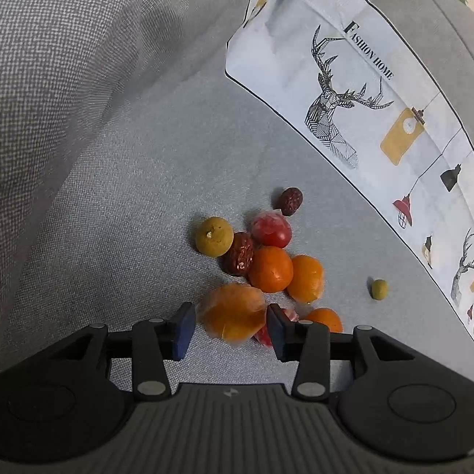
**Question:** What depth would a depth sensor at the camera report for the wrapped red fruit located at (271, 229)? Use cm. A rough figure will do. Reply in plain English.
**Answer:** It's roughly 22cm from the lens.

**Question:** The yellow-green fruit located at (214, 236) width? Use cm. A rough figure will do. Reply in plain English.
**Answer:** About 3cm.

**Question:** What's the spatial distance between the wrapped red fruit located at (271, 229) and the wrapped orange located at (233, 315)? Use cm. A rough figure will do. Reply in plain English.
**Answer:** My estimate is 9cm.

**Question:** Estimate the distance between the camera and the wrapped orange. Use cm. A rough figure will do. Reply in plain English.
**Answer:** I'd estimate 16cm.

